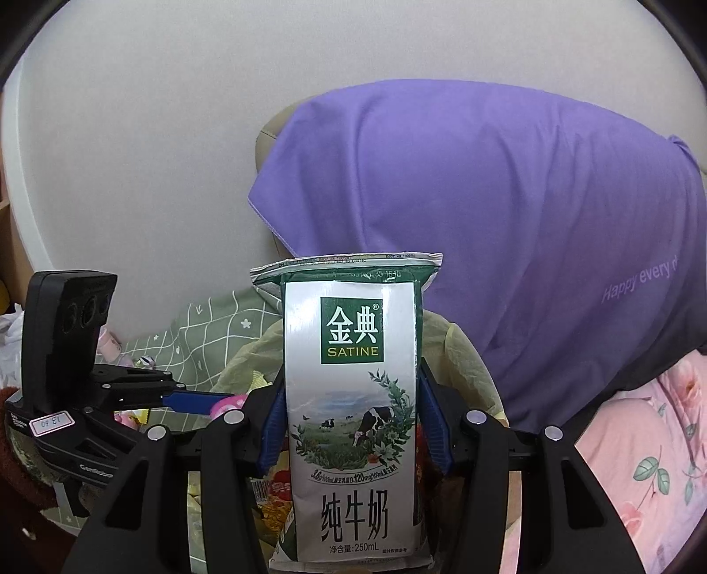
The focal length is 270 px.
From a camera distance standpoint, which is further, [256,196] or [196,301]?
[196,301]

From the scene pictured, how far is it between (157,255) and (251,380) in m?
0.344

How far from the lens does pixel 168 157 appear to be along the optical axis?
0.298 metres

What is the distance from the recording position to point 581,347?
27.9 centimetres

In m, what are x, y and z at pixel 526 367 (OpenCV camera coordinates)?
(0.224, 0.093, 0.293)

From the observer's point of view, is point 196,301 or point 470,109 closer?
point 470,109

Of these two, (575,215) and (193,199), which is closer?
(575,215)

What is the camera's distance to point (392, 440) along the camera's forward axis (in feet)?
0.292

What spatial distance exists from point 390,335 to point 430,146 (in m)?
0.201

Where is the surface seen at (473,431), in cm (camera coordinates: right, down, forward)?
(3.5, 4.0, 6.7)

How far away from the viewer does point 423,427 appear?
3.52 inches

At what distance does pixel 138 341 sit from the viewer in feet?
1.547

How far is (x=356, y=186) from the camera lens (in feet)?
0.759

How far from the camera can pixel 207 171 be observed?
32.1 centimetres

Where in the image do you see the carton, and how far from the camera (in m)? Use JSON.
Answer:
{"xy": [351, 398], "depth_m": 0.090}

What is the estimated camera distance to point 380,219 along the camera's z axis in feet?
0.772

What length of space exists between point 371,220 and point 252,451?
0.210 m

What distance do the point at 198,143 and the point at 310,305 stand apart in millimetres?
358
